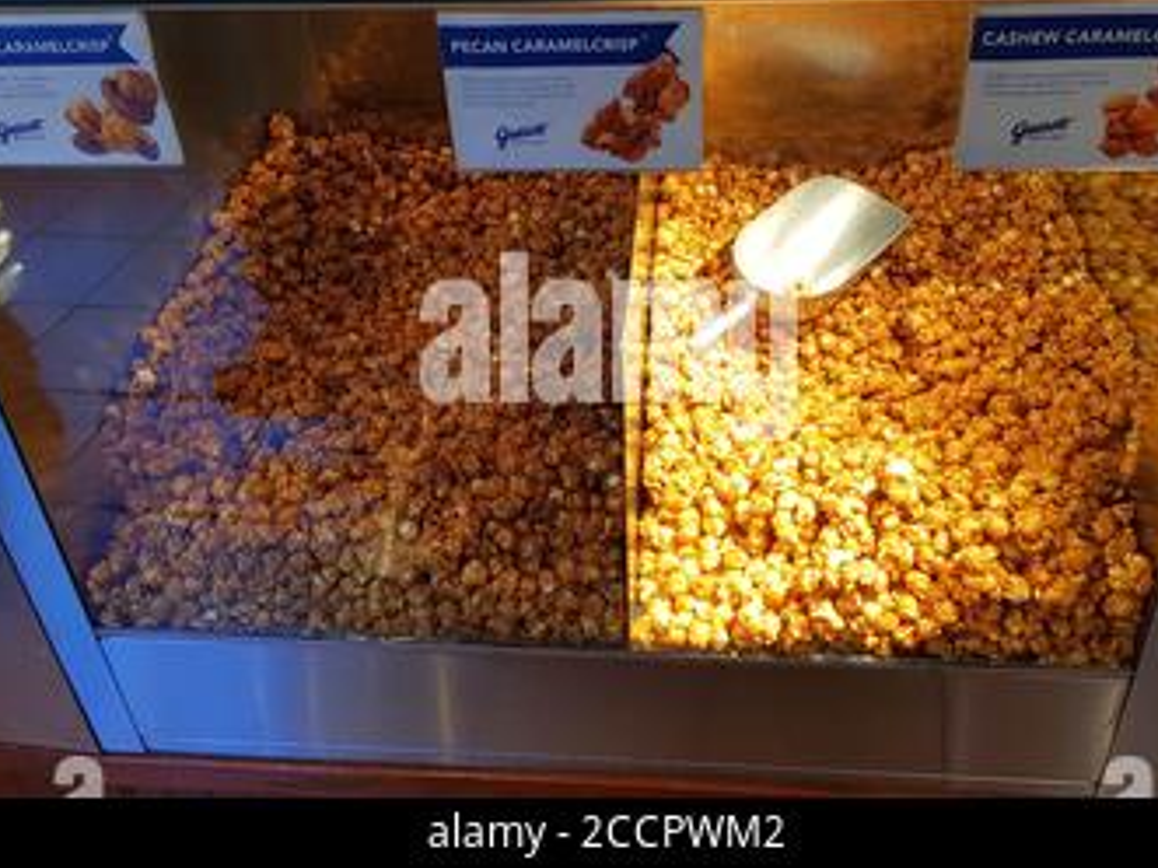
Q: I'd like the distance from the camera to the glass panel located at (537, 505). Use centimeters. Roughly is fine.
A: ~146cm.
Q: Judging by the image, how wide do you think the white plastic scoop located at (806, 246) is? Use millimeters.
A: ~85mm.
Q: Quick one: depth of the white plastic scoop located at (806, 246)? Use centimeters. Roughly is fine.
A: ~148cm.
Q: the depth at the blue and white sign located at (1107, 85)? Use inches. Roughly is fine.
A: ~44in.
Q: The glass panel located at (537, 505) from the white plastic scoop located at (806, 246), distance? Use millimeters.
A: ~307mm.
